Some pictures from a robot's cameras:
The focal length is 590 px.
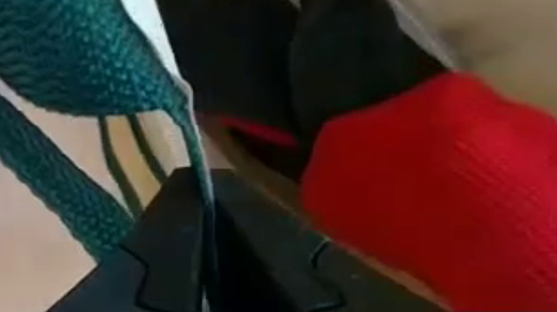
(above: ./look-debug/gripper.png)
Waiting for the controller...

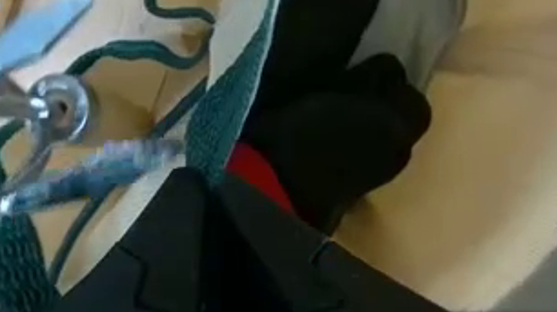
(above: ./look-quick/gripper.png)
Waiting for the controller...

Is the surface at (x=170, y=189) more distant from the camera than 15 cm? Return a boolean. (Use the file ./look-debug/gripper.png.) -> False
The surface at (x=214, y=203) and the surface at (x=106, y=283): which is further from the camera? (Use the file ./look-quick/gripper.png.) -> The surface at (x=214, y=203)
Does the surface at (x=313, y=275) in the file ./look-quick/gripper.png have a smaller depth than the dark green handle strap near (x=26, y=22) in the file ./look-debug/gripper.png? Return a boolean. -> True
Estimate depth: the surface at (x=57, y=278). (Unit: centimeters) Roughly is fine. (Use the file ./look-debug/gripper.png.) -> Around 21 cm
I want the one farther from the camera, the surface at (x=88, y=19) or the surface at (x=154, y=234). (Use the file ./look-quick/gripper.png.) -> The surface at (x=88, y=19)
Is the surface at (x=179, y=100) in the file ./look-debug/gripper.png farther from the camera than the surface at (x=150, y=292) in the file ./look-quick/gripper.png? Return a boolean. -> True
